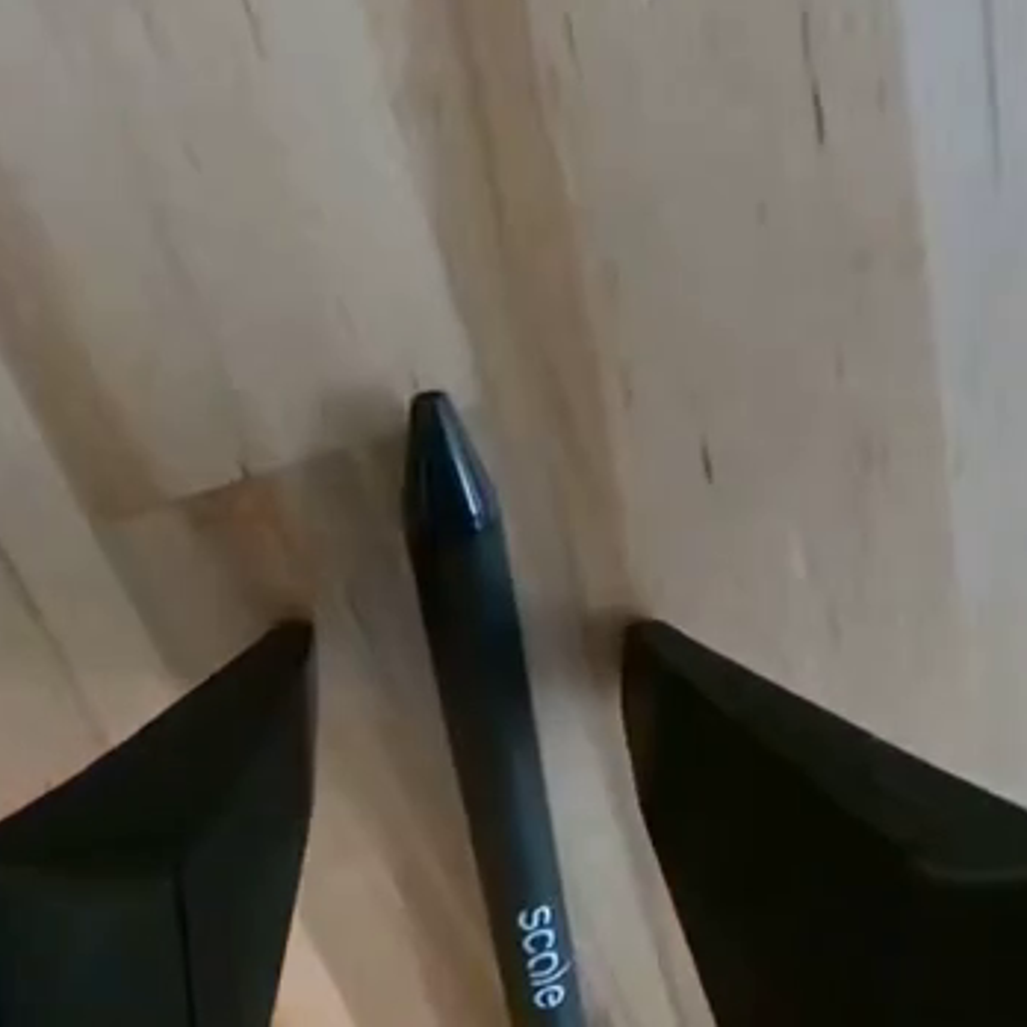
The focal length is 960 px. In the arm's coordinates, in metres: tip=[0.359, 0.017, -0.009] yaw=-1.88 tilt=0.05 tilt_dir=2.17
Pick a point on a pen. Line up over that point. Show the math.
Pen: at (470, 650)
Where the gripper would land: (479, 661)
Error right in the picture ≈ -0.001 m
Error up in the picture ≈ 0.006 m
Picture right, in the arm's axes = (cos(yaw), sin(yaw)) = (cos(-1.88), sin(-1.88)) = (-0.304, -0.953)
Picture up, in the arm's axes = (-sin(yaw), cos(yaw)) = (0.953, -0.304)
Move = error right × picture right + error up × picture up = -0.001 × (-0.304, -0.953) + 0.006 × (0.953, -0.304) = (0.006, -0.001) m
Goal = tip + move = (0.359, 0.017) + (0.006, -0.001) = (0.365, 0.016) m
Distance to move = √(0.006² + (-0.001)²) = 0.006 m
Lined up before moving (within 0.02 m)? 0.006 < 0.02, so yes
